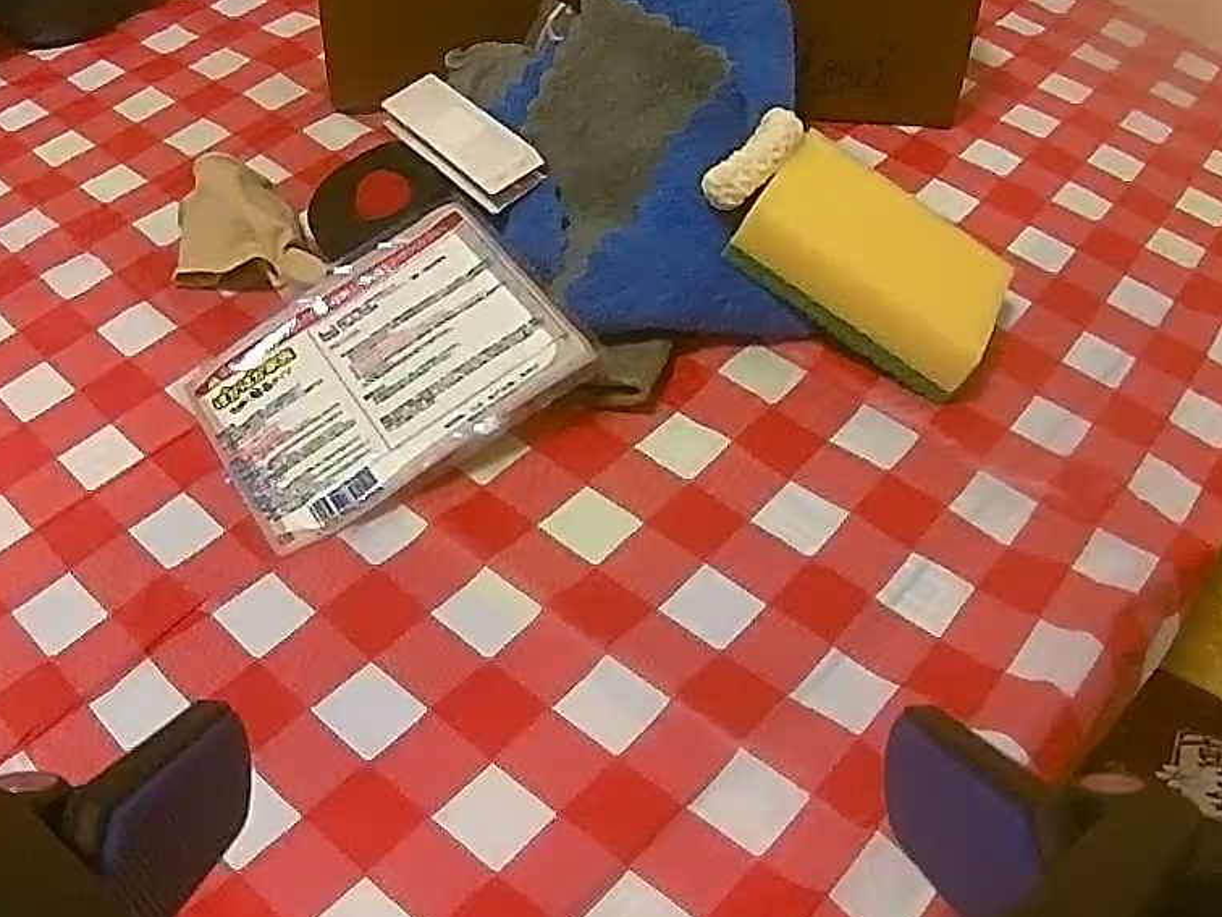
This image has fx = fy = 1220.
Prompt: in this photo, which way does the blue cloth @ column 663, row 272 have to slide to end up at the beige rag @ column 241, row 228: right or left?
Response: left

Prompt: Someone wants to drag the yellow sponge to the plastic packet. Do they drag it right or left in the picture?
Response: left

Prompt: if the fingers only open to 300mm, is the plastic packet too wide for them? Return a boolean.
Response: false

